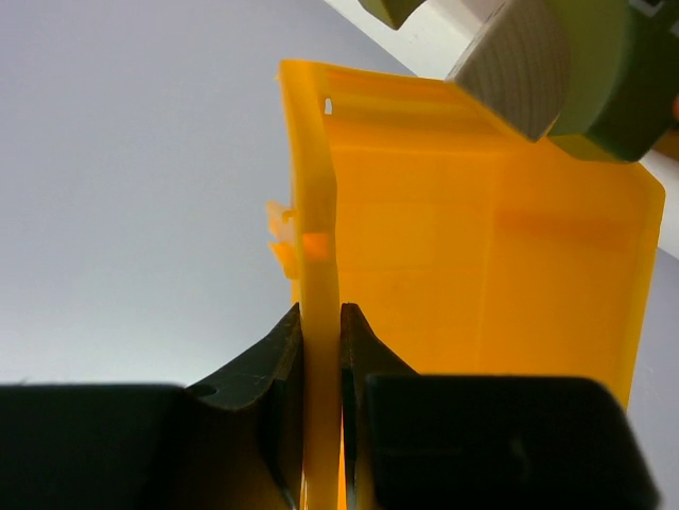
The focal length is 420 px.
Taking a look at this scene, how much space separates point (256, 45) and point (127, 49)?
0.440ft

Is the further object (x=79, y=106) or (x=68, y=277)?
(x=68, y=277)

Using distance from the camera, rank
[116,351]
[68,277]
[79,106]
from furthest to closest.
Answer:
[116,351] > [68,277] > [79,106]

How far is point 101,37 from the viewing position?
41.3cm

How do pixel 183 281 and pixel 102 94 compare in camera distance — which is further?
pixel 183 281

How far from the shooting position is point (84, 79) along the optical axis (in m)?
0.43

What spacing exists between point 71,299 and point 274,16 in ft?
1.42

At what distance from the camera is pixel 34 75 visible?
411 millimetres

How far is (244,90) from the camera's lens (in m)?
0.49

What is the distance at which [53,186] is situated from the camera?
1.538ft

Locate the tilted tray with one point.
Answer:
[477,266]

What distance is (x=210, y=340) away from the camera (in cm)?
63.4

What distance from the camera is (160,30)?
42.7cm

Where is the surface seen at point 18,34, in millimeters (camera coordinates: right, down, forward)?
(-312, -212, 390)

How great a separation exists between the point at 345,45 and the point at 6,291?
0.51m

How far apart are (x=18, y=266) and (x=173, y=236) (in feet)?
0.59

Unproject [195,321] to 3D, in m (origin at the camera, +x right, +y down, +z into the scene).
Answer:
(-0.224, 0.094, 0.615)

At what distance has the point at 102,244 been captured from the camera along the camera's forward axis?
523 mm
